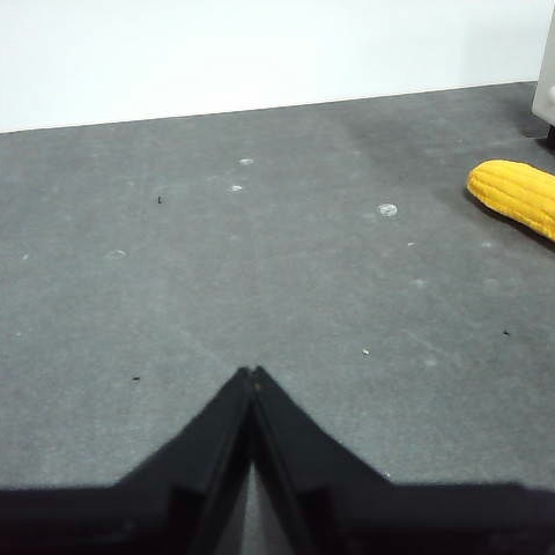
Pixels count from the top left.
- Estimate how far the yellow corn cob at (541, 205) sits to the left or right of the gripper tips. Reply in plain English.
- The left/right displacement of the yellow corn cob at (541, 205) relative to the tool tip is 8.2 inches to the right.
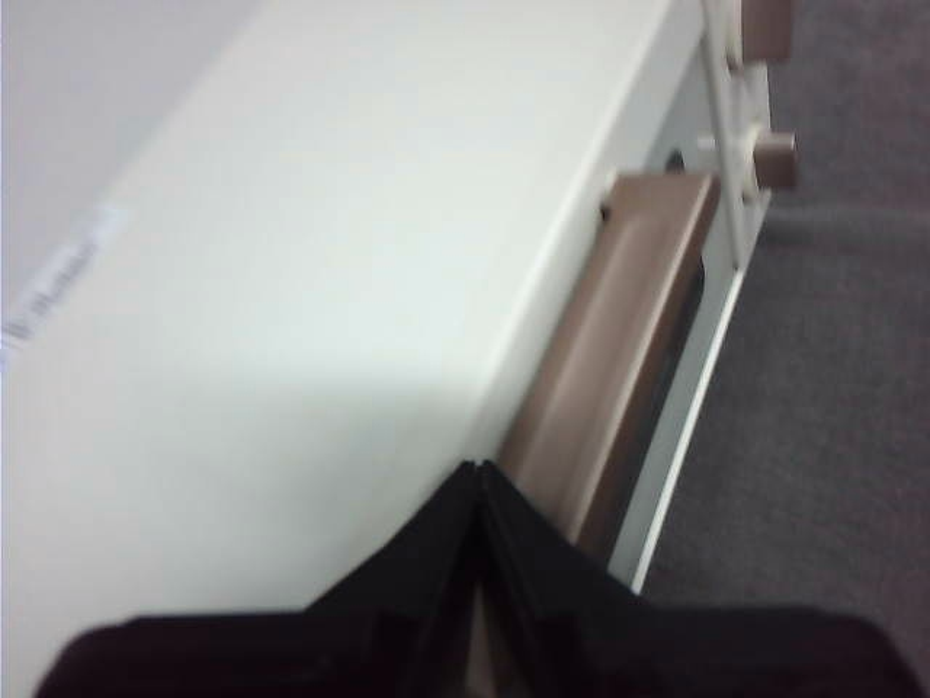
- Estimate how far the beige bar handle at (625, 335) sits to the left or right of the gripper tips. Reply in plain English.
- The left/right displacement of the beige bar handle at (625, 335) relative to the tool tip is 1.3 inches to the right.
